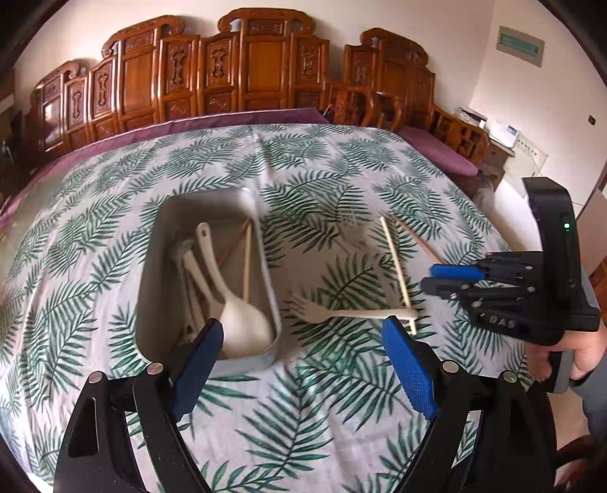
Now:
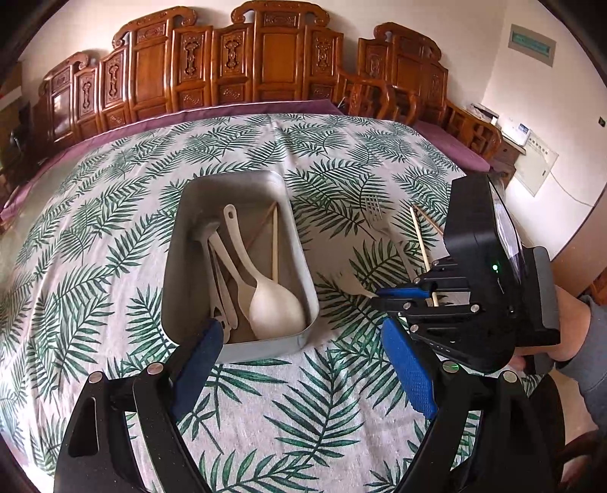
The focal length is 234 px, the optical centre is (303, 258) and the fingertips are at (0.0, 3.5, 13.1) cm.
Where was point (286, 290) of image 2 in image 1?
[254, 309]
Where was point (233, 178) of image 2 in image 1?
[207, 196]
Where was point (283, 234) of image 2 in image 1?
[255, 251]
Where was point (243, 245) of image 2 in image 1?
[216, 263]
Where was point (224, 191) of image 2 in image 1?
[199, 208]
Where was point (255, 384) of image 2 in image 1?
[226, 399]
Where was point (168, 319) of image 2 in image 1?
[141, 337]
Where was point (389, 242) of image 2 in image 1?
[364, 255]
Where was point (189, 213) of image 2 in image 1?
[166, 231]
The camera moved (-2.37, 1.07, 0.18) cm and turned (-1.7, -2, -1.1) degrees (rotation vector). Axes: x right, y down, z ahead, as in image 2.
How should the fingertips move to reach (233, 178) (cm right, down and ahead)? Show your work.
Match in image 1: (207, 196)
Lens distortion: too large to triangulate
Estimated depth ≈ 27.2 cm
Right of the camera ≈ -8.7 cm
Down from the camera ≈ -10.0 cm
Offset = (right, down, depth) - fingertips = (-8.7, -10.0, 27.2) - (0.0, 3.5, 13.1) = (-8.7, -13.5, 14.1) cm
Between the fingers? no
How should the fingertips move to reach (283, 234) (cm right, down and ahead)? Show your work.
Match in image 1: (255, 251)
Lens distortion: small
Without the rotation = (255, 251) rotated by (1.7, 2, 1.1) degrees = (264, 243)
Disparity in x = 264 - 283 = -19 px
Pixels from centre = 264 - 303 = -39 px
Depth = (focal length * move right - pixels from centre * move ahead) / disparity = (234 * (-2.37) - (-39) * 0.18) / (-19) = (-554.58 - (-7.02)) / (-19) = -547.56 / (-19) = 28.8 cm
Right of the camera = (x - centre x) * depth / focal length = (283 - 303) * 28.8 / 234 = -2.5 cm
Down from the camera = (y - centre y) * depth / focal length = (234 - 258) * 28.8 / 234 = -3.0 cm
Offset = (right, down, depth) - fingertips = (-2.5, -3.0, 28.8) - (0.0, 3.5, 13.1) = (-2.5, -6.5, 15.7) cm
Between the fingers? no
